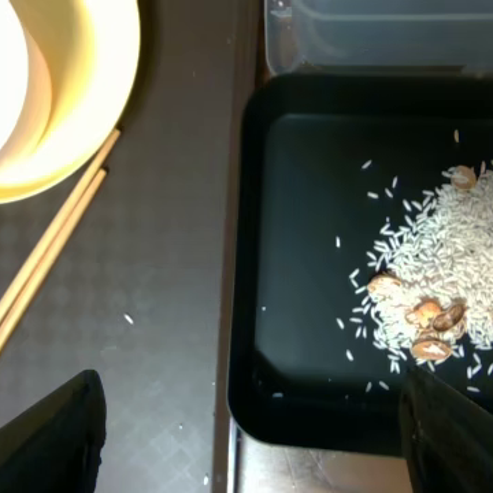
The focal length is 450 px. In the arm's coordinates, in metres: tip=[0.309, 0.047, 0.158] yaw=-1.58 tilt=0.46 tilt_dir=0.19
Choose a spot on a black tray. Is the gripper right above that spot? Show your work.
Black tray: at (327, 122)
Going straight down, the gripper lands at: (271, 310)
Offset right in the image: about 0.032 m
Offset up in the image: about 0.109 m
Image right, in the arm's axes = (cos(yaw), sin(yaw)) = (cos(-1.58), sin(-1.58)) = (-0.009, -1.000)
Image up, in the arm's axes = (-sin(yaw), cos(yaw)) = (1.000, -0.009)
Move = offset right * image right + offset up * image up = 0.032 * (-0.009, -1.000) + 0.109 * (1.000, -0.009) = (0.109, -0.033) m
New position = tip + move = (0.309, 0.047) + (0.109, -0.033) = (0.418, 0.014) m
Length of the move = sqrt(0.109^2 + (-0.033)^2) = 0.114 m
Lined up (within 0.02 m)? 0.114 >= 0.02, so no
